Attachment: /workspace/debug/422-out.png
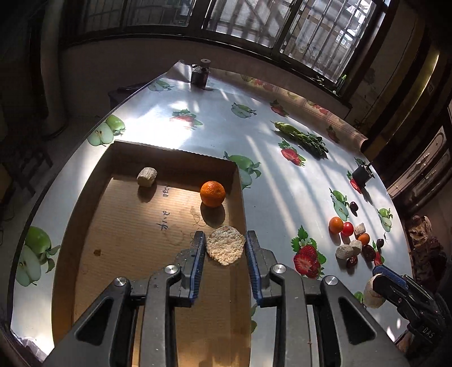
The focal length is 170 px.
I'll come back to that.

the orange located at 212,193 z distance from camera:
227 mm.
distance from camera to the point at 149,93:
379 mm.
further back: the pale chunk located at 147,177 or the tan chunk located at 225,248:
The pale chunk.
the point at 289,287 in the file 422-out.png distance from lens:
63 mm.
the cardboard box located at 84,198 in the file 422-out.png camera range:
168 mm.
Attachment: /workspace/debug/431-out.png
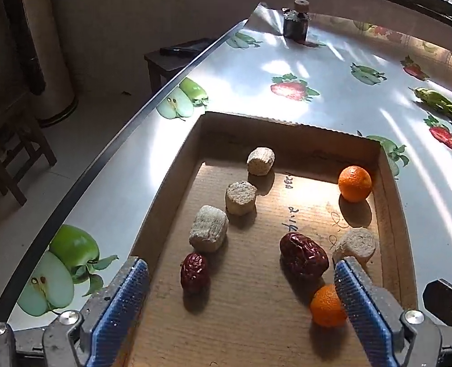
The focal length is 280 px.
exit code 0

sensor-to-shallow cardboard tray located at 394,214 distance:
217 mm.
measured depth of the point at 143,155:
281 mm.
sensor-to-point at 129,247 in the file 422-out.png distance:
177 mm.
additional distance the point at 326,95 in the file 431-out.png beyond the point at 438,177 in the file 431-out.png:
112 mm.
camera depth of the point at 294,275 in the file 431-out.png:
209 mm.
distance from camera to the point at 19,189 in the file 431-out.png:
1139 mm.
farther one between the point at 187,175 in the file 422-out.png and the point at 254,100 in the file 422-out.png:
The point at 254,100 in the file 422-out.png.
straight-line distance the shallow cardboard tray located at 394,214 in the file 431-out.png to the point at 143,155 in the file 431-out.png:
253 mm.
